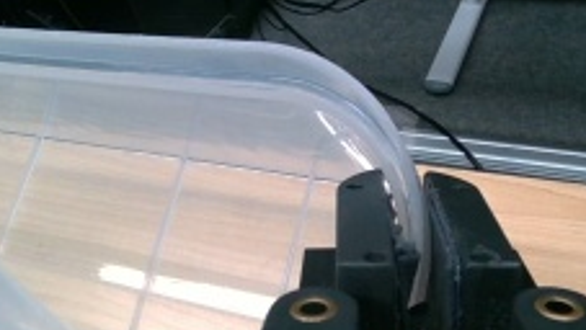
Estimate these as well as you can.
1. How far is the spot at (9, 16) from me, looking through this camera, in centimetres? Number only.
135
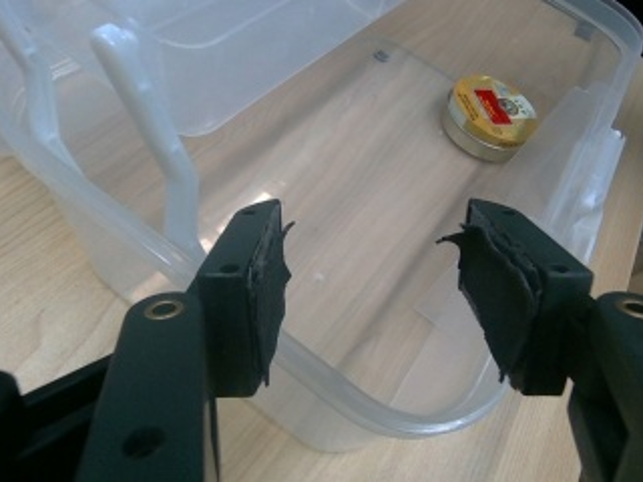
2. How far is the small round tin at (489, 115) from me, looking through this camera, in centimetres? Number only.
31
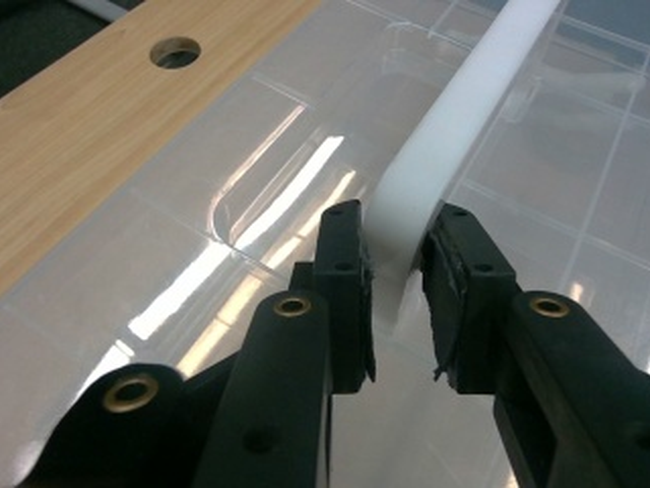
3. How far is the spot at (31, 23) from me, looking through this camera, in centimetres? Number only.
151
